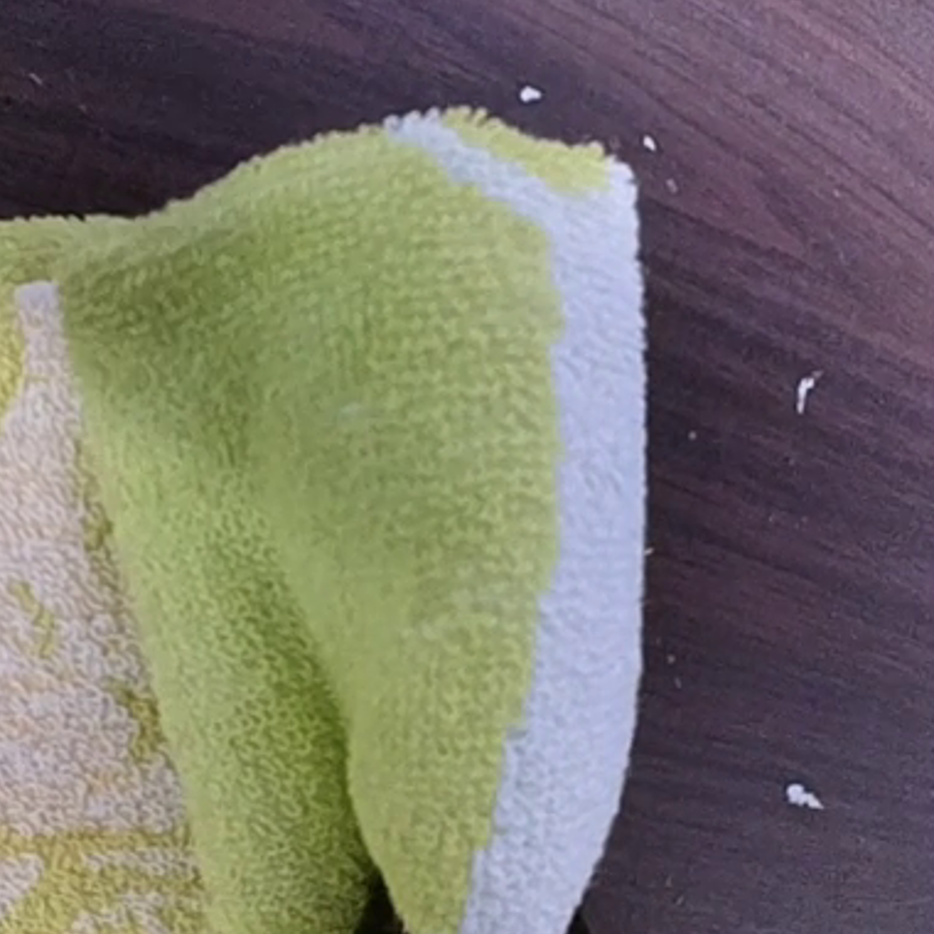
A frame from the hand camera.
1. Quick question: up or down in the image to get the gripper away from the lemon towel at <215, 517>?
down
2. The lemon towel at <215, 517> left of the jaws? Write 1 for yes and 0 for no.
1
